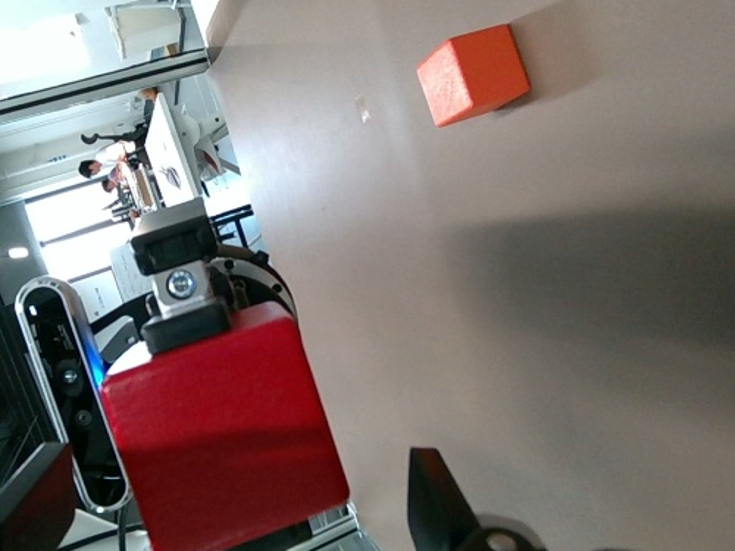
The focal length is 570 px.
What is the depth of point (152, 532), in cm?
17.5
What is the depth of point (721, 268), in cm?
29.5
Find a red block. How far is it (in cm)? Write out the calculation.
Pixel: (475, 74)
Edges: (423, 91), (519, 58)
Span in the image = sqrt((519 - 423)^2 + (91 - 58)^2) = 102 px
Real span ≈ 6.5 cm
Depth = focal length * real span / span in the image = 570 * 6.5 / 102 = 36.3 cm
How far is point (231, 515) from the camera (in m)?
0.175
